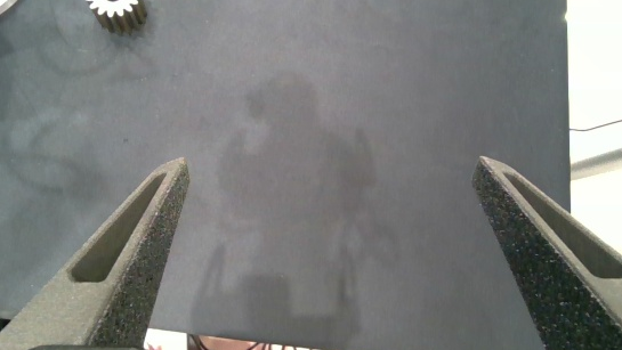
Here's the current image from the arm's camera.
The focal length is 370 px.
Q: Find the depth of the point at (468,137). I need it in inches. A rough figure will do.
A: The camera is 14 inches from the point at (468,137).
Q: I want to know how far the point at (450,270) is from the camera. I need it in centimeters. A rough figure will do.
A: Its depth is about 32 centimeters.
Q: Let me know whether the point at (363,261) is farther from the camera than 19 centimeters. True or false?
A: true
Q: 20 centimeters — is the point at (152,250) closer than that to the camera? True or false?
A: true
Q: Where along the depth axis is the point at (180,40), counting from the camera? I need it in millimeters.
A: I'd estimate 329 millimeters.
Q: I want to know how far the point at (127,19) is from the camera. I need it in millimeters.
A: About 312 millimeters from the camera.
